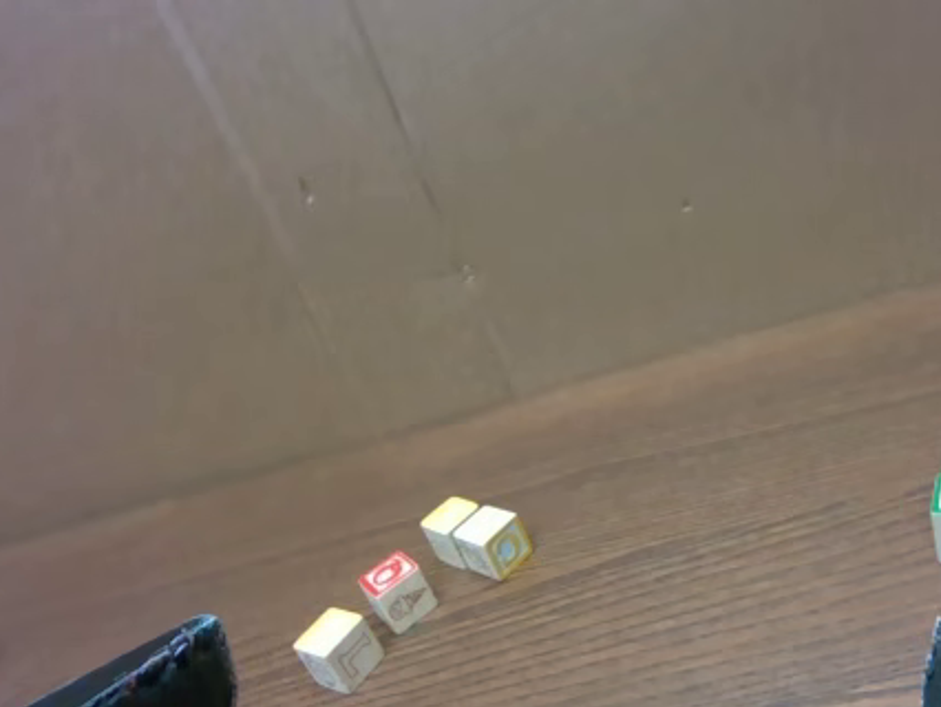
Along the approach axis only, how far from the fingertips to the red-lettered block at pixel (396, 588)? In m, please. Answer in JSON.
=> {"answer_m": 0.251}
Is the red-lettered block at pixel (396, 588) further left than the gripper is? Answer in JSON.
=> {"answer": true}
